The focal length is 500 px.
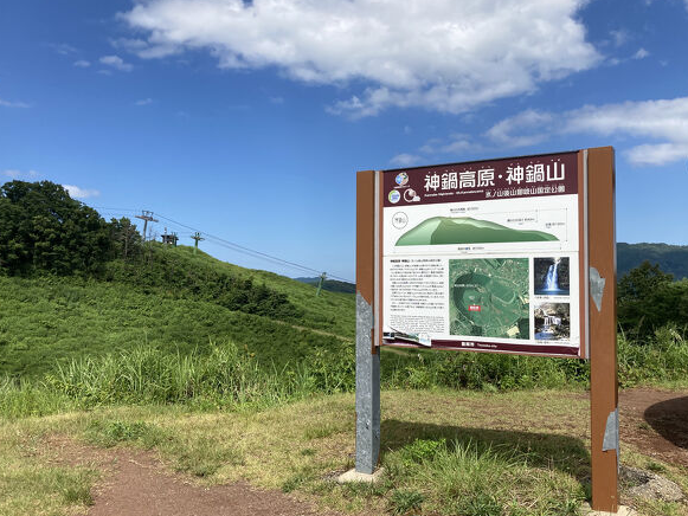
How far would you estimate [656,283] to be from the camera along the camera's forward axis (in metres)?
21.1

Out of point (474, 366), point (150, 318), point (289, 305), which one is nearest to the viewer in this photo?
point (474, 366)

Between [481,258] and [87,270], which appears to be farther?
[87,270]

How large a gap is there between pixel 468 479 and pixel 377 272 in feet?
5.34

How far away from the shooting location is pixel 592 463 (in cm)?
319

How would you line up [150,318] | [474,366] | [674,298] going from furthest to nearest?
[150,318]
[674,298]
[474,366]

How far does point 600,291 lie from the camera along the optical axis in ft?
10.3

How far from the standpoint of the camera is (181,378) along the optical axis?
25.2 ft

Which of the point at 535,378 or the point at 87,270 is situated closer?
the point at 535,378

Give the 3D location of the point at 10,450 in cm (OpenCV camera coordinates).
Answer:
(-328, 189, 493)

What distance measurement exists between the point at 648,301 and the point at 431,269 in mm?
15369

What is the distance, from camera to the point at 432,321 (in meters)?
3.76

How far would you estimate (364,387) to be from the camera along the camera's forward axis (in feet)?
13.2

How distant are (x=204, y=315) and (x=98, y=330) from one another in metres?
8.49

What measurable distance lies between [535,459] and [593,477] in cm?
90

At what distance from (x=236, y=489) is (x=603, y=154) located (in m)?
3.59

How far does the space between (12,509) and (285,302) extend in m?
49.5

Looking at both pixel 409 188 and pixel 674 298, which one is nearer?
pixel 409 188

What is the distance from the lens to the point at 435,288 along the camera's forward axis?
12.4 ft

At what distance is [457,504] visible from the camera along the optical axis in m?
3.22

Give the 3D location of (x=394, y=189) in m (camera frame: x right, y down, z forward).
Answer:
(0.41, -0.55, 4.01)

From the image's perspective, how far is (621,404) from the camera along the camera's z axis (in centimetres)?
648

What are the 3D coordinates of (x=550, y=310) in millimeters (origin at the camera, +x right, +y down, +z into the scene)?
(1387, 355, 3342)
